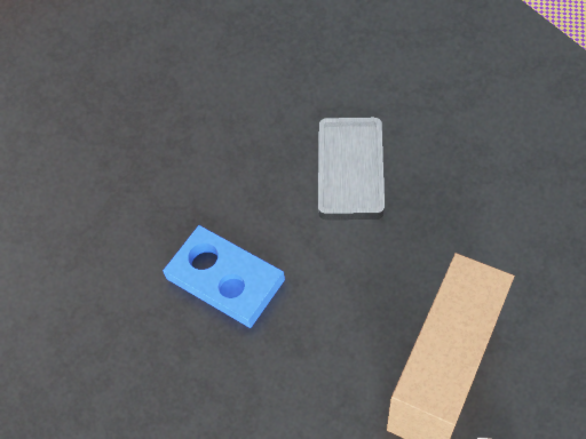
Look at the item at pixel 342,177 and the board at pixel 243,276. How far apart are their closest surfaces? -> 3.0 inches
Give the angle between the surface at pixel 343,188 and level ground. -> 0 degrees
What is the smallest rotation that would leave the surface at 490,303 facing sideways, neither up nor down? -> 90 degrees
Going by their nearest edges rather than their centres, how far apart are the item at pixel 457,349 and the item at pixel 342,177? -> 4.1 inches
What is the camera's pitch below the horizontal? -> 59 degrees
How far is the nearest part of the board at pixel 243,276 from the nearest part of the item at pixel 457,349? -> 5.7 inches
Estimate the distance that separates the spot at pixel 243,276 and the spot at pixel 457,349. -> 8.8 inches
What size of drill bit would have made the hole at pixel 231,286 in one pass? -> 1.0 inches
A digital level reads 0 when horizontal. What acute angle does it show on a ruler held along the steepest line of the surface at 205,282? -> 0 degrees
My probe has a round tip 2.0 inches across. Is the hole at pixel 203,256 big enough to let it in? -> no
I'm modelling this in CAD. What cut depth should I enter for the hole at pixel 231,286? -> 0.4 inches
